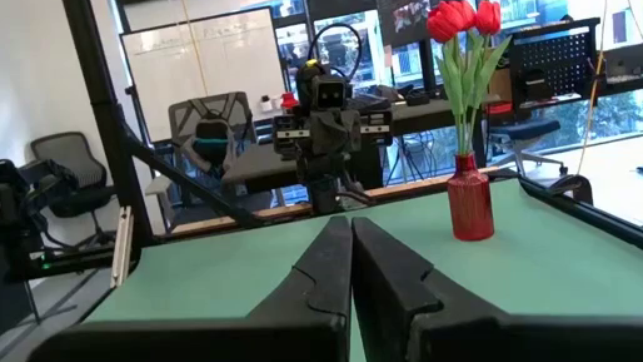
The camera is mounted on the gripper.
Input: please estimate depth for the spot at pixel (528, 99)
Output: 226 centimeters
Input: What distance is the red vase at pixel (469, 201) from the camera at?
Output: 59 centimeters
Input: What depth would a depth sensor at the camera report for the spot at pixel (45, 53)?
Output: 335 centimeters
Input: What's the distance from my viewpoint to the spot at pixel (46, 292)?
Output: 301 centimeters
